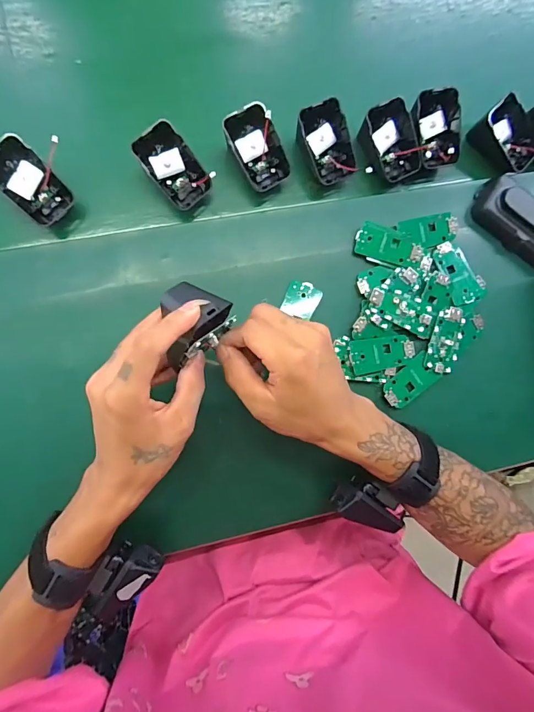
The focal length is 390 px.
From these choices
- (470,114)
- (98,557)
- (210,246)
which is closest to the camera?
(98,557)

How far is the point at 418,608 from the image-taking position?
38.2 centimetres

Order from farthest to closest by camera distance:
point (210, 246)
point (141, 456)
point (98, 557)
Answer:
point (210, 246) > point (98, 557) > point (141, 456)

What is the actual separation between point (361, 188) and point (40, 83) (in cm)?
35.8

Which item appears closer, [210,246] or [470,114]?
[210,246]

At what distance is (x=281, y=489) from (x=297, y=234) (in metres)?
0.248

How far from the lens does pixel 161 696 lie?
1.152ft

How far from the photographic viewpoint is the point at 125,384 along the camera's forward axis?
0.244 meters

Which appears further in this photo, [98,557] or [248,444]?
[248,444]

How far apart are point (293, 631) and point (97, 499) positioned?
0.231 meters

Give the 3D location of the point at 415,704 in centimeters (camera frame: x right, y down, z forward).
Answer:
(10.0, 23.5, 26.4)

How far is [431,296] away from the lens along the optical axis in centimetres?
38.6

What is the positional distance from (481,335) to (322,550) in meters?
0.282

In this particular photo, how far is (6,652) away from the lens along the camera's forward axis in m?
0.279

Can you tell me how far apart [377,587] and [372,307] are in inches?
11.51

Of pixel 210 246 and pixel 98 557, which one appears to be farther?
pixel 210 246

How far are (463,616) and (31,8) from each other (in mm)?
721

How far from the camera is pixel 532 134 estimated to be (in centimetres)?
40.2

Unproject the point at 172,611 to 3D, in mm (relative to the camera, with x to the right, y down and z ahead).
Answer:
(-104, 280, 430)

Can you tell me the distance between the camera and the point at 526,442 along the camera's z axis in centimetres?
40.8

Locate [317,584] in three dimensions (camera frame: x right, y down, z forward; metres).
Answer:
(0.052, 0.235, 0.404)

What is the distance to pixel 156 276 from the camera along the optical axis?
36.3 cm

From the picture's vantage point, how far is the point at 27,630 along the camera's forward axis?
28.4 cm
